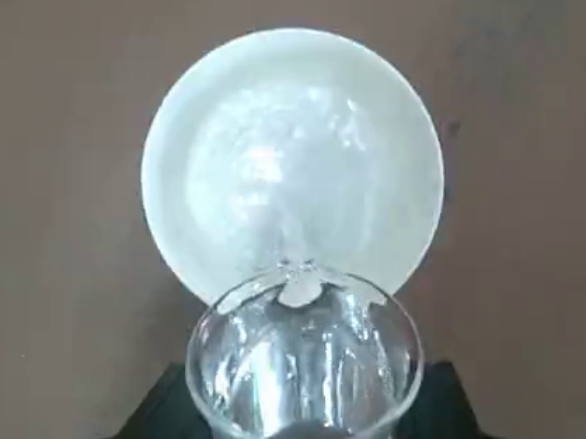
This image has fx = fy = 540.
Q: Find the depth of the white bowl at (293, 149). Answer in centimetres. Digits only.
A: 23.7
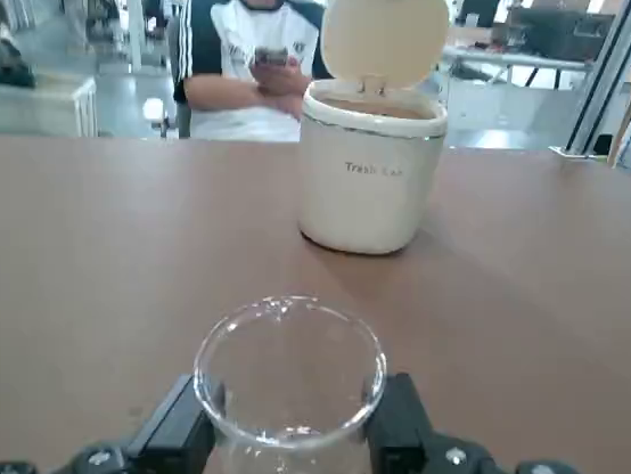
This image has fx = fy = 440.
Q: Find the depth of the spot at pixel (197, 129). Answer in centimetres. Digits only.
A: 121.1
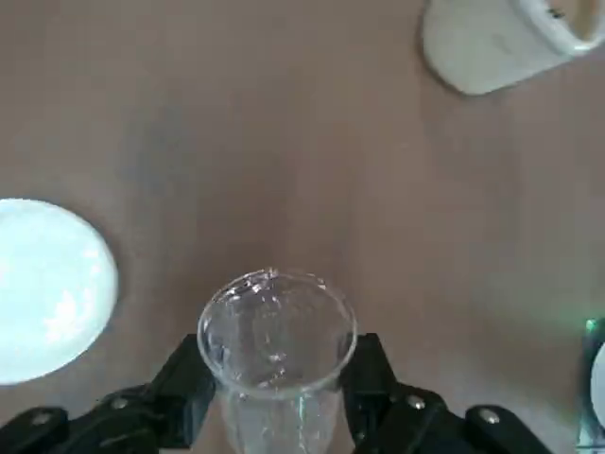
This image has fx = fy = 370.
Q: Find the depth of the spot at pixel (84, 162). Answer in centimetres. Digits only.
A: 29.4
